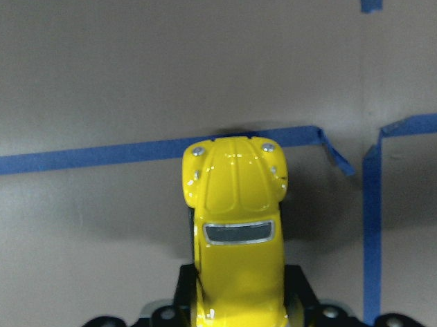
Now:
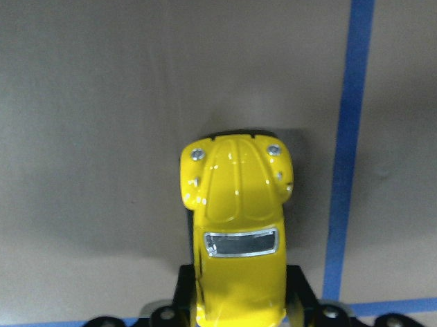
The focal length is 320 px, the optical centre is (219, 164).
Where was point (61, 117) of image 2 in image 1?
out of view
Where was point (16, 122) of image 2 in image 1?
out of view
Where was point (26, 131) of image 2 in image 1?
out of view
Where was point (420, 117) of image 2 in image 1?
out of view
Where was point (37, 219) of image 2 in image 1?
out of view
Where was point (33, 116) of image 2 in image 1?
out of view
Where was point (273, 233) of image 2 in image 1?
moved
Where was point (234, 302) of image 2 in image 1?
out of view
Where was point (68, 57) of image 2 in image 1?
hidden
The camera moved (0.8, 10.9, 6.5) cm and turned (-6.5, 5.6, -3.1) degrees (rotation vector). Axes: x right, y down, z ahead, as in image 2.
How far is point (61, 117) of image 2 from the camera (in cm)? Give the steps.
In image 1: out of view, so can't triangulate
Depth by eye ≈ 13.9 cm
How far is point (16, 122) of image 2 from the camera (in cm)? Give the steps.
In image 1: out of view, so can't triangulate
Depth by eye ≈ 13.9 cm
